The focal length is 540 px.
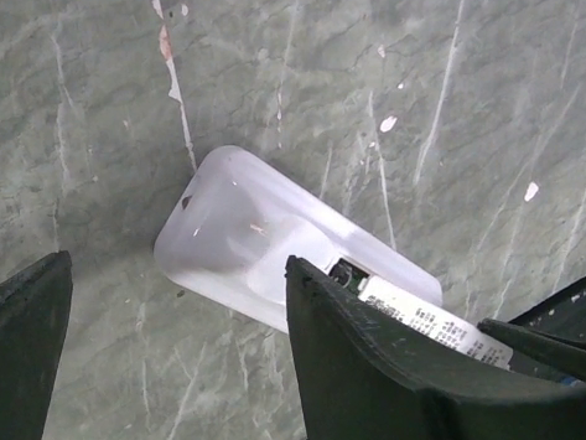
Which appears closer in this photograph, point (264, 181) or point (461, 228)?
point (264, 181)

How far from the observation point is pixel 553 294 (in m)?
0.330

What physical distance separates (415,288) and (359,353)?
15.1cm

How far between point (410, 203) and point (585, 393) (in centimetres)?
20.1

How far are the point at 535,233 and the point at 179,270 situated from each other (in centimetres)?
20.8

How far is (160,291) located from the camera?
0.608 feet

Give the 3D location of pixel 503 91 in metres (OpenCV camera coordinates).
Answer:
(0.091, -0.057, 0.253)

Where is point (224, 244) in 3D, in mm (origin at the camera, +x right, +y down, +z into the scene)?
(-22, 8, 170)

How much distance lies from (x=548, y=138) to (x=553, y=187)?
0.094 ft

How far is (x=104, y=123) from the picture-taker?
15.6 cm

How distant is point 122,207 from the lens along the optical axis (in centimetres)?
16.8

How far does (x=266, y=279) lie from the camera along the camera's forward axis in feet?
0.600

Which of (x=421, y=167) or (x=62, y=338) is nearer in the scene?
(x=62, y=338)

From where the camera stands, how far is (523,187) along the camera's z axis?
0.283 m

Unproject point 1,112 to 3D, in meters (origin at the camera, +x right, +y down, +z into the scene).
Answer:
(-0.082, -0.030, 0.138)

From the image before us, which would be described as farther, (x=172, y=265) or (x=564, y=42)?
(x=564, y=42)

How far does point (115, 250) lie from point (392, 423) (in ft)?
0.405

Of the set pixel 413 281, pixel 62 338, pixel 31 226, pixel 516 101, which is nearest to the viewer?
pixel 62 338

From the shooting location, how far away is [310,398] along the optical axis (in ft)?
0.391

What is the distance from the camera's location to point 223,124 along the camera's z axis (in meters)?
0.179

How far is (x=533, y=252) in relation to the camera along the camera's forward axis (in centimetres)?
30.6

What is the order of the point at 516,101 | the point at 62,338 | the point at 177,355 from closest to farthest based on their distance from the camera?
the point at 62,338
the point at 177,355
the point at 516,101
